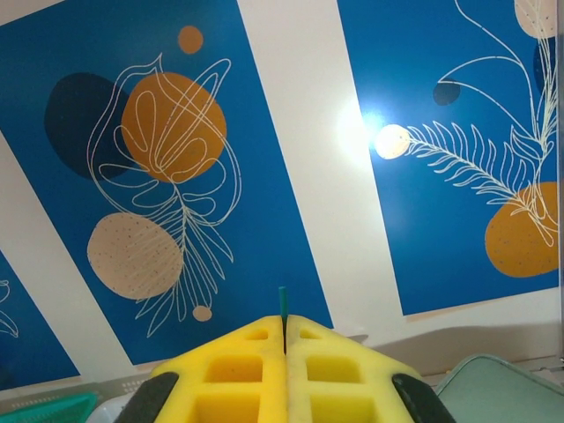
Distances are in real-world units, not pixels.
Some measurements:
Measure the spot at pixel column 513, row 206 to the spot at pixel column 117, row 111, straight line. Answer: 612 mm
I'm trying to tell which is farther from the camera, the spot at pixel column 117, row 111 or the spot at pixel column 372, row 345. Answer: the spot at pixel column 372, row 345
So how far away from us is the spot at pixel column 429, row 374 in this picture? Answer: 643 mm
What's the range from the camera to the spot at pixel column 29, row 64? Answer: 498 mm
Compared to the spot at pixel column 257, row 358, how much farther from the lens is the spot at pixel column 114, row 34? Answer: 404 mm
